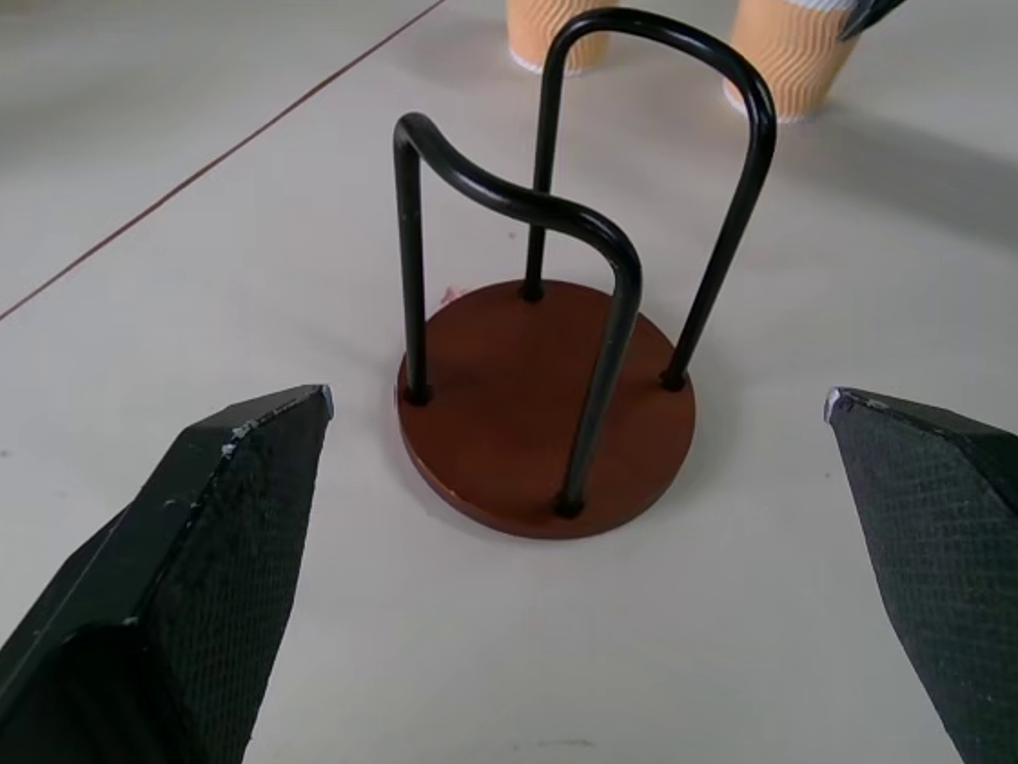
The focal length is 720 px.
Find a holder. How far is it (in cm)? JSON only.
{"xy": [550, 429], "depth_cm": 22.7}
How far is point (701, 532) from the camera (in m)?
0.219
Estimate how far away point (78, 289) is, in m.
0.259
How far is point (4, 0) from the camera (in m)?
0.367
